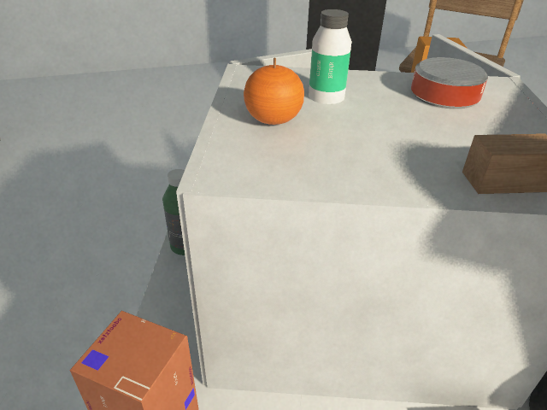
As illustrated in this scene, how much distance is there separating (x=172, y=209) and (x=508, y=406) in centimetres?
53.6

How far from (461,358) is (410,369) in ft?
0.192

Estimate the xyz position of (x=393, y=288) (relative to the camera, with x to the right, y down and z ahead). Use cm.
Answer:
(11.8, 8.2, 44.1)

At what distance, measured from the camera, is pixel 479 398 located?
0.551 metres

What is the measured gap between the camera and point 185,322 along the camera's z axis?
0.656 metres

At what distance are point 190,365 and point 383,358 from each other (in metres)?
0.226

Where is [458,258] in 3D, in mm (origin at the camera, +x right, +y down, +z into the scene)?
(170, 49, 412)

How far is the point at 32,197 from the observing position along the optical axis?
2004mm

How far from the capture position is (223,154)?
442 mm

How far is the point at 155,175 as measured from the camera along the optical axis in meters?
2.164

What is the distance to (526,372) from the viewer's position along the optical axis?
20.18 inches

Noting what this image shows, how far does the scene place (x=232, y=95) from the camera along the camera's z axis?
0.551 m

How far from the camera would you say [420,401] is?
564mm

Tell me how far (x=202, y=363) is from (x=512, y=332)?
1.158 feet

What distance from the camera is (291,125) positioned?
0.493m

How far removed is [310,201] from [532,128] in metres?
0.293

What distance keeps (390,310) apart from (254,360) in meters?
0.177

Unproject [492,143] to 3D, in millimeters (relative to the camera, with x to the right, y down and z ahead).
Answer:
(190, -54, 388)
